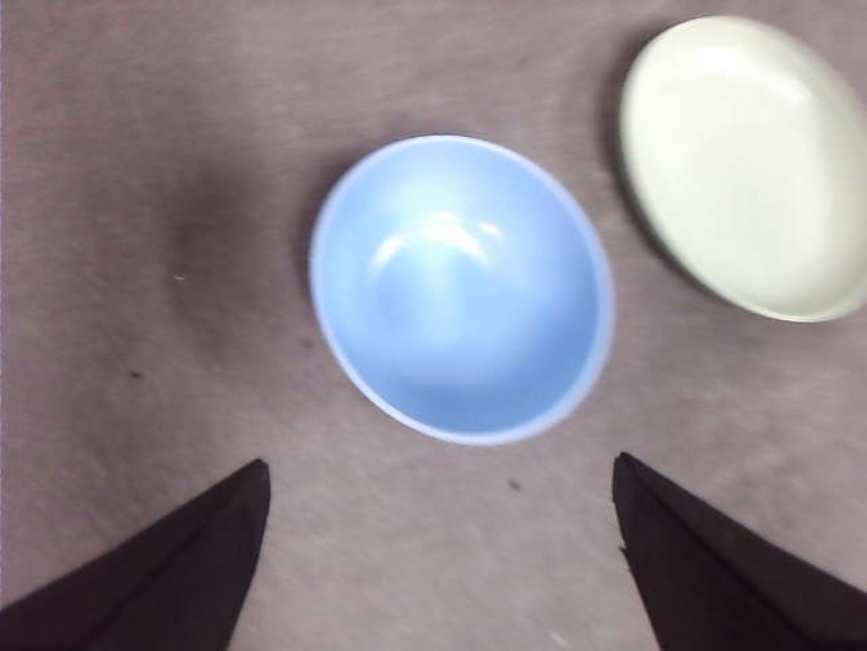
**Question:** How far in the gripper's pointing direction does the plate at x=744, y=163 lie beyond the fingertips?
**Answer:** 12 inches ahead.

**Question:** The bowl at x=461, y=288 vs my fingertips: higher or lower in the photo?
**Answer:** In the photo, the bowl at x=461, y=288 appears higher than the fingertips.

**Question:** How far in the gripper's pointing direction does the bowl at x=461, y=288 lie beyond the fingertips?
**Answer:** 8 inches ahead.

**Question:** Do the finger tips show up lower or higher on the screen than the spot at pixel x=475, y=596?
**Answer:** In the 2D image, the finger tips appear higher than the spot at pixel x=475, y=596.

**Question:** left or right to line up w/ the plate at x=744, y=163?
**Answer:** Hmm, right.

